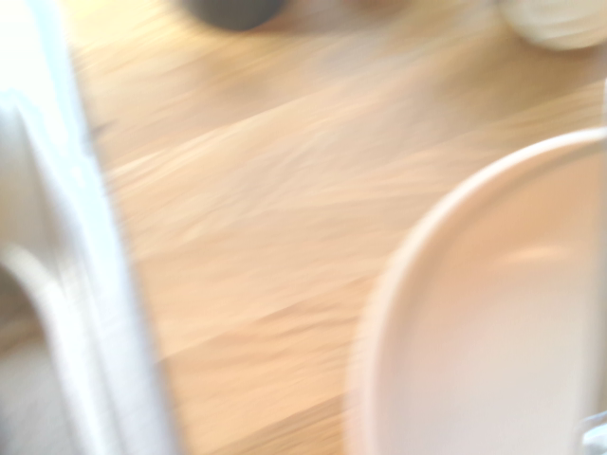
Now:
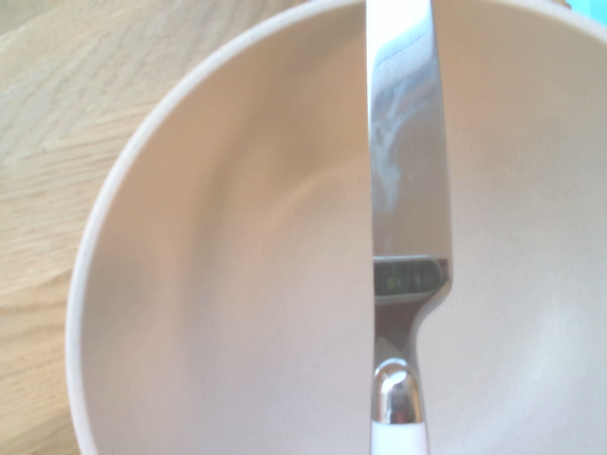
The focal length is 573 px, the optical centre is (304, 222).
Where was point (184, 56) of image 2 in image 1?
[416, 144]
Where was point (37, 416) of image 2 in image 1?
[267, 418]
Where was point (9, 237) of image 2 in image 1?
[264, 268]
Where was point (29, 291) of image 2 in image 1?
[274, 314]
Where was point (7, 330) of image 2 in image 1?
[252, 343]
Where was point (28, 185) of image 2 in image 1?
[283, 229]
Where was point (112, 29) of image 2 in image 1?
[362, 117]
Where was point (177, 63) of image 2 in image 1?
[410, 149]
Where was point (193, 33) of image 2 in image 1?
[424, 127]
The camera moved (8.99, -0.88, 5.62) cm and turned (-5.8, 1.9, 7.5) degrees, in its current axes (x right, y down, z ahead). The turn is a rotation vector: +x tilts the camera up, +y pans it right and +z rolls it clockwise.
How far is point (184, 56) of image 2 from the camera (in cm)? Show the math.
In image 1: (416, 144)
Lens distortion: small
With the camera's turn undone = (416, 144) rotated by (5.8, -1.9, -7.5) degrees = (383, 72)
Shift in x = 383 - 184 = 199 px
Pixels from centre = 383 - 304 = 79 px
Depth = (focal length * move right - pixels from centre * move ahead) / shift = (573 * 8.99 - 79 * 5.62) / 199 = (5151.27 - 443.98) / 199 = 4707.29 / 199 = 23.7 cm
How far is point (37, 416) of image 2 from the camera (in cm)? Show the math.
In image 1: (267, 418)
Lens distortion: small
With the camera's turn undone = (267, 418) rotated by (5.8, -1.9, -7.5) degrees = (271, 360)
Shift in x = 271 - 37 = 234 px
Pixels from centre = 271 - 304 = -33 px
Depth = (focal length * move right - pixels from centre * move ahead) / shift = (573 * 8.99 - (-33) * 5.62) / 234 = (5151.27 - (-185.46)) / 234 = 5336.73 / 234 = 22.8 cm
